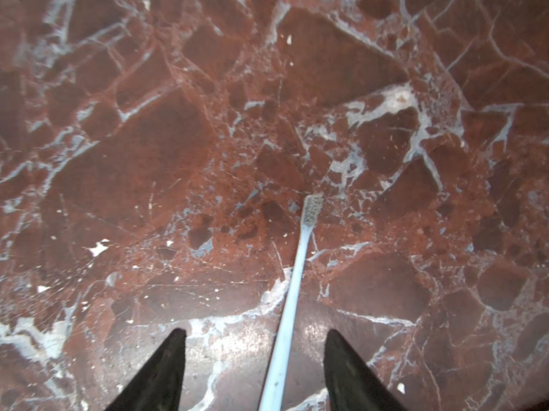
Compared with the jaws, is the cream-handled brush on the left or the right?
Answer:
Right
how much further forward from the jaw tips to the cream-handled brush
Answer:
3.5 cm
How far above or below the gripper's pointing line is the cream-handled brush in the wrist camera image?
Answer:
8.9 cm down
